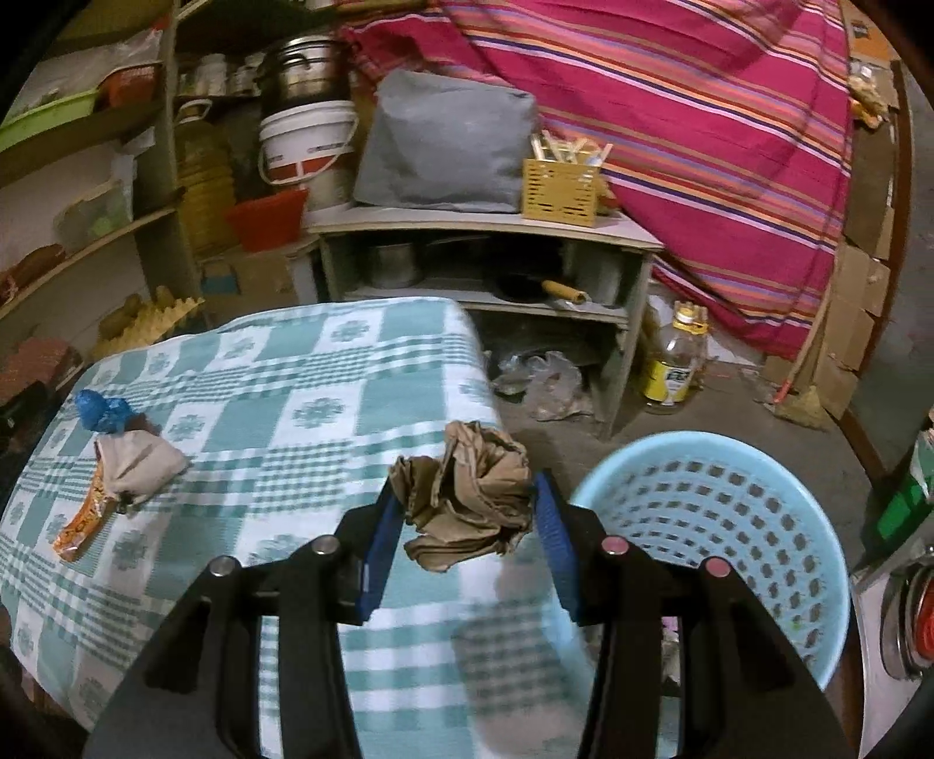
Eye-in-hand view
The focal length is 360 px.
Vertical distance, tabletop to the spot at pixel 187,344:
1.8 centimeters
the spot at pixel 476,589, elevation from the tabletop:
0.0 centimeters
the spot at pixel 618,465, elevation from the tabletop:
1.8 centimeters
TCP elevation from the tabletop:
9.5 centimeters
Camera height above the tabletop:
20.1 centimeters
